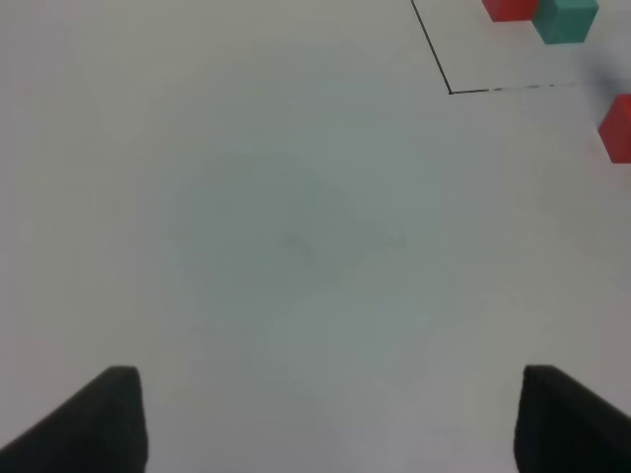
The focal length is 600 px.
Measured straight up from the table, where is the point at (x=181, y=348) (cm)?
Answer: 0.0 cm.
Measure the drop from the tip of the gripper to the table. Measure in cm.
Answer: 21.8 cm.
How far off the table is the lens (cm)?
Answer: 33.4 cm.
